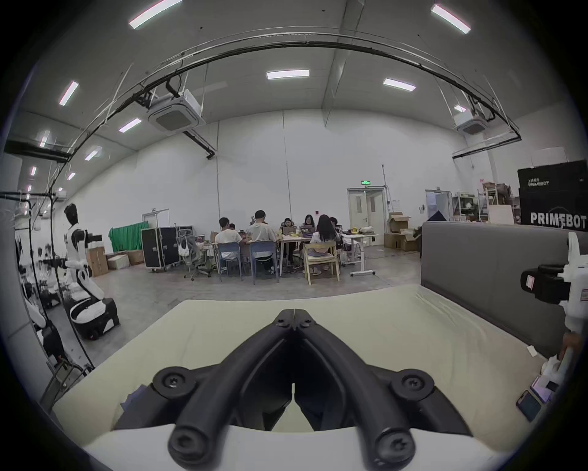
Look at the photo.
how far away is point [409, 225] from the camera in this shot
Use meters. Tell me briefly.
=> Point [409, 225] sits 6.056 m from the camera.
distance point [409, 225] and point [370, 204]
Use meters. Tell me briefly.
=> A straight line from point [409, 225] to point [370, 204] would be 1.937 m long.
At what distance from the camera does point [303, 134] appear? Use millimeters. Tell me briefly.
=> The camera is separated from point [303, 134] by 5754 mm.
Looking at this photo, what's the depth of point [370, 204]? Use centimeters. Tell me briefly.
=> Along the camera's viewing axis, point [370, 204] is 614.0 cm out.
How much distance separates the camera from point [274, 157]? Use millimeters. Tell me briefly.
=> Relative to the camera, point [274, 157] sits at a depth of 5823 mm.
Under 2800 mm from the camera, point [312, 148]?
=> no
